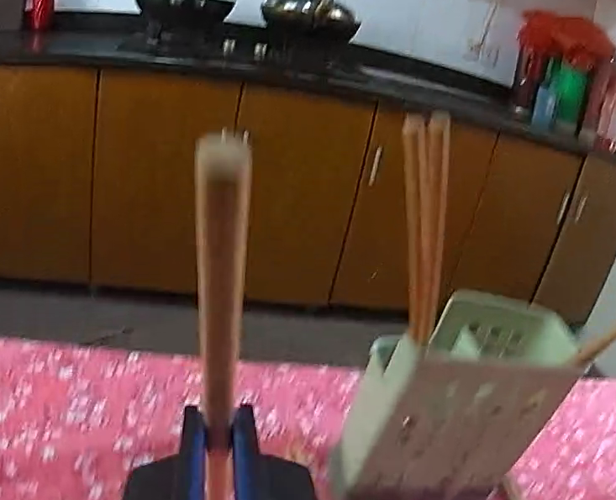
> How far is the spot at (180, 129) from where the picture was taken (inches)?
Depth: 53in.
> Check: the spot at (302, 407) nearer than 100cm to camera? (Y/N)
Y.
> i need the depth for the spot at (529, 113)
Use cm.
About 189cm.
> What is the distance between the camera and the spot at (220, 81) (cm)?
Estimated at 130cm.
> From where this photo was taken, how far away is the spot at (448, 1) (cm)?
Around 185cm.
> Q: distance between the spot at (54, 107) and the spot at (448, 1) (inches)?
I get 60in.
